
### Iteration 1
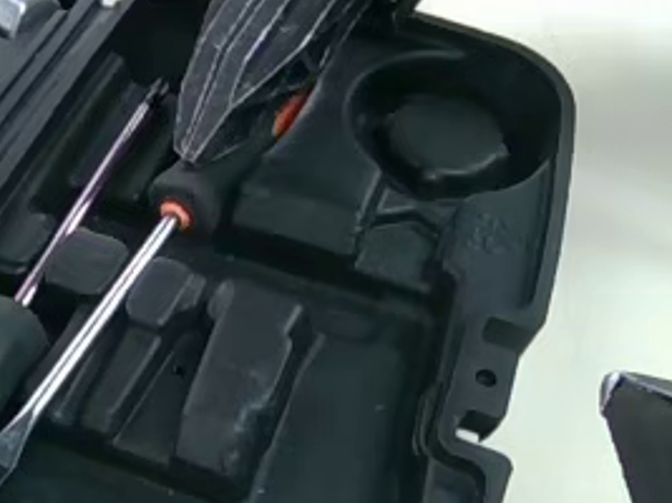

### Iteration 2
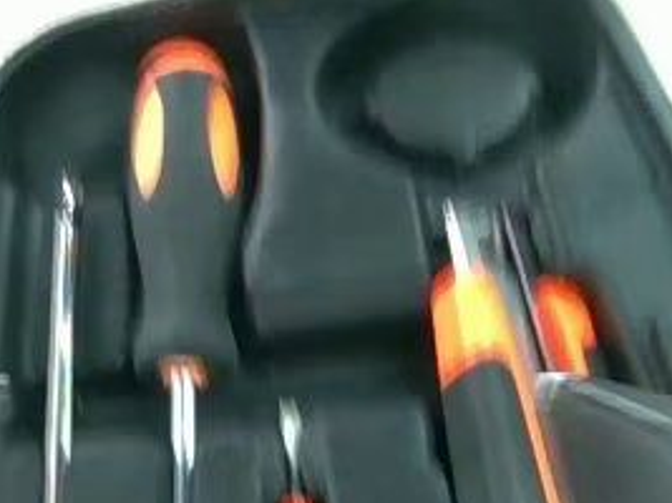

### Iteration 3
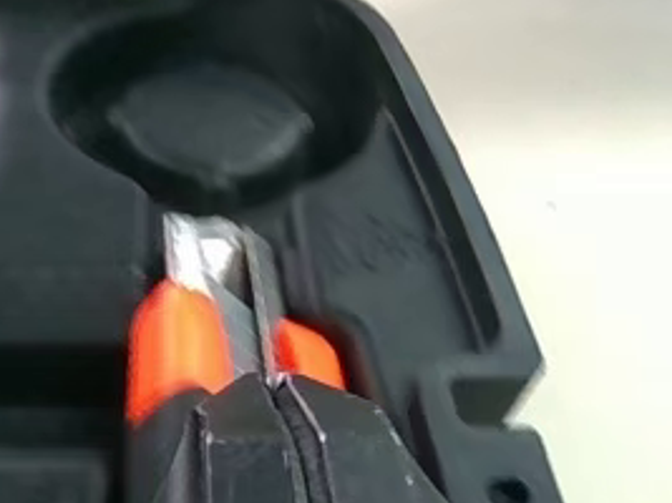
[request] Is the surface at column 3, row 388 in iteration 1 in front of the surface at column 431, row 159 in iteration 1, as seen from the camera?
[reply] Yes.
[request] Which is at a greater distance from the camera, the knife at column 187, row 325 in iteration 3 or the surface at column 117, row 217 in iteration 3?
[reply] surface at column 117, row 217 in iteration 3
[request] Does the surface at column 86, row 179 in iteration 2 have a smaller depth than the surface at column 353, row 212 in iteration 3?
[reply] No.
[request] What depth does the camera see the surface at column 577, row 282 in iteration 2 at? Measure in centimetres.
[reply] 18.5
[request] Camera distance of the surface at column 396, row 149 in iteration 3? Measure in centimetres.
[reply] 16.9
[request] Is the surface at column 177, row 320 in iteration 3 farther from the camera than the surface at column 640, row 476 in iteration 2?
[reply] Yes.
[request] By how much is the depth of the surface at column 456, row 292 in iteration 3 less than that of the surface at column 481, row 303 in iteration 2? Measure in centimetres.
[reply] 3.2
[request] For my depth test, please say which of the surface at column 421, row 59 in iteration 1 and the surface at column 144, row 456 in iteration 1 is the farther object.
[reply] surface at column 421, row 59 in iteration 1
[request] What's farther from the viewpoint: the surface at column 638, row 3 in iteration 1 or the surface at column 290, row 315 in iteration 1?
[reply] surface at column 638, row 3 in iteration 1
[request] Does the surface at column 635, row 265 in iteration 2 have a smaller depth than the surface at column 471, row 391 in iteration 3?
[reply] No.
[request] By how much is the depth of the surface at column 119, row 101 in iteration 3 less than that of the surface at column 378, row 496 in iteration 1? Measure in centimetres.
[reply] 4.7
